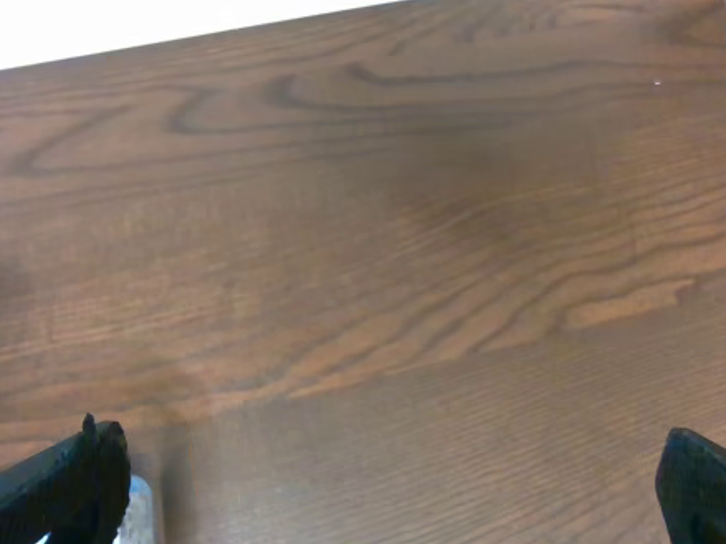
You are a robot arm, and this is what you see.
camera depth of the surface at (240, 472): 39.2 centimetres.
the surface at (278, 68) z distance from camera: 50.2 centimetres.
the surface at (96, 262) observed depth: 44.5 centimetres.
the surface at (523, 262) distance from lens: 43.8 centimetres.
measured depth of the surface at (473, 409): 40.2 centimetres.
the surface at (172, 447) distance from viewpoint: 39.9 centimetres.
